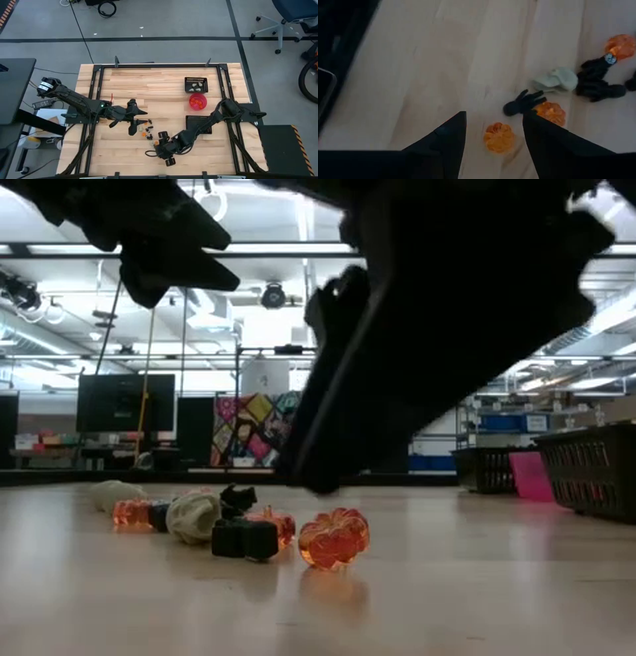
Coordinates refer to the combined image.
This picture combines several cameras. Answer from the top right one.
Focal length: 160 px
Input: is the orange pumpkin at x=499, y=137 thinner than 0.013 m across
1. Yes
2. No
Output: 2.
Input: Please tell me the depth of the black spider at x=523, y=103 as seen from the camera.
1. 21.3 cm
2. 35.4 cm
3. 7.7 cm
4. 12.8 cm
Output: 4.
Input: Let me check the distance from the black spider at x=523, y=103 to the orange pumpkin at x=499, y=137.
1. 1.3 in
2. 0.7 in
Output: 1.
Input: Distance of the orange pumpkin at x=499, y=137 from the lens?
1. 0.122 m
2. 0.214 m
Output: 1.
